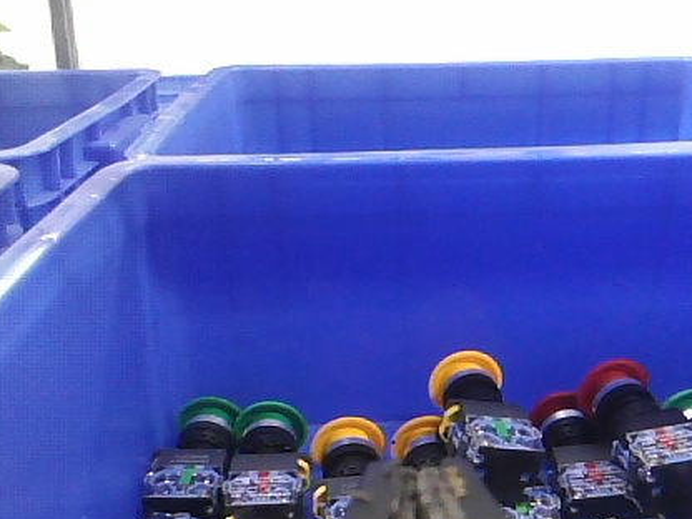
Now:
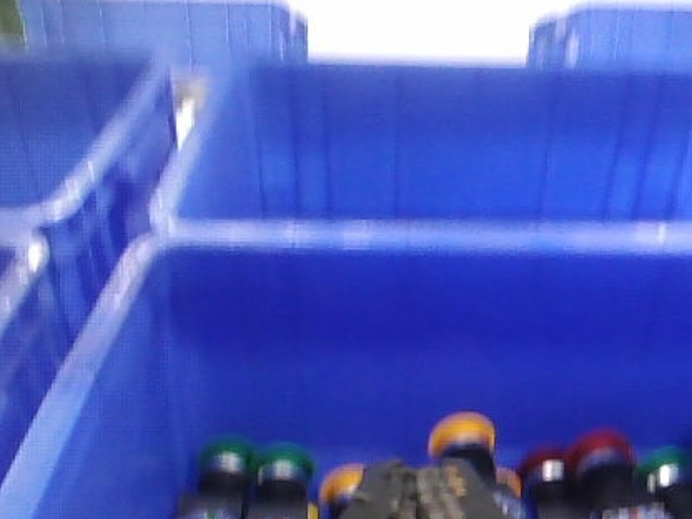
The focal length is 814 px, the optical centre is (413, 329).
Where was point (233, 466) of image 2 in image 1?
[216, 422]
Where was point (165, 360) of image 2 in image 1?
[140, 292]
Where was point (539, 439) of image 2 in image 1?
[549, 387]
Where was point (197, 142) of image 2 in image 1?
[180, 109]
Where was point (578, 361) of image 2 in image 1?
[586, 295]
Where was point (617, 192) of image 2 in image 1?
hidden
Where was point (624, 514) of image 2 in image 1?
[651, 434]
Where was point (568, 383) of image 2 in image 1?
[577, 322]
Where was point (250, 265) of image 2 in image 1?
[230, 189]
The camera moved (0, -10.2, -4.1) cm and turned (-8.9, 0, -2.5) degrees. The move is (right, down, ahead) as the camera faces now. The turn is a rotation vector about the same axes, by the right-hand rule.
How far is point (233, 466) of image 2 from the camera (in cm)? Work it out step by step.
Same point in image 1: (216, 422)
Lens distortion: small
With the camera's turn undone = (216, 422) rotated by (8.9, 0, 2.5) degrees = (216, 287)
Shift in y = 287 - 466 = -179 px
Pixels from centre = 287 - 329 = -42 px
Depth = (focal length × move down - pixels from centre × move ahead) / shift = (814 × (-10.2) - (-42) × (-4.1)) / (-179) = (-8302.8 - 172.2) / (-179) = -8475 / (-179) = 47.3 cm
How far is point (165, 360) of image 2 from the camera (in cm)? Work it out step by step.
Same point in image 1: (140, 292)
Lens distortion: small
With the camera's turn undone = (140, 292) rotated by (8.9, 0, 2.5) degrees = (139, 151)
Shift in y = 151 - 360 = -209 px
Pixels from centre = 151 - 329 = -178 px
Depth = (focal length × move down - pixels from centre × move ahead) / shift = (814 × (-10.2) - (-178) × (-4.1)) / (-209) = (-8302.8 - 729.8) / (-209) = -9032.6 / (-209) = 43.2 cm
